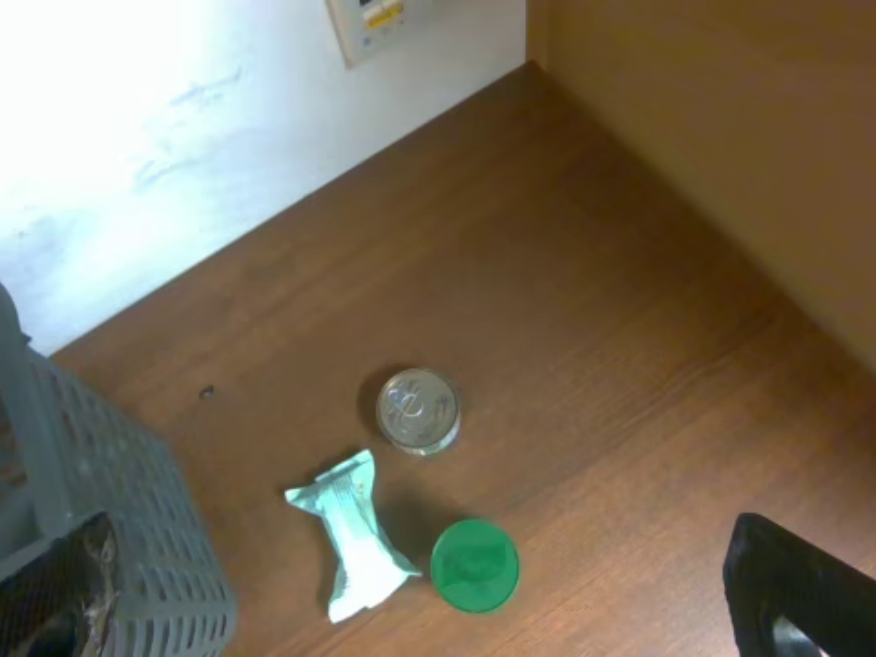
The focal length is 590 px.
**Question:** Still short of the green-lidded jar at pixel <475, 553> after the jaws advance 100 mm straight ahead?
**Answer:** Yes

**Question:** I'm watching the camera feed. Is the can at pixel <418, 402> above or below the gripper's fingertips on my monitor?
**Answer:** Above

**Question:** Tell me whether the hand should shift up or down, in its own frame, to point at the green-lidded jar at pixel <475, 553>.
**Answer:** Down

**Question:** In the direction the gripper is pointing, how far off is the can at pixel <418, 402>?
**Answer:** 39.2 cm

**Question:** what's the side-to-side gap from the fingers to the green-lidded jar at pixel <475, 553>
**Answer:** 3.4 cm to the right

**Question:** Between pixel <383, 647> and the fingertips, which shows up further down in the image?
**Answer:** Pixel <383, 647>

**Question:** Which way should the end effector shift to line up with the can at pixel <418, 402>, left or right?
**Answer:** Left

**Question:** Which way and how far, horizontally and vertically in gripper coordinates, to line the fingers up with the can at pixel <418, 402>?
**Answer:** 1.0 cm to the left; 21.6 cm down

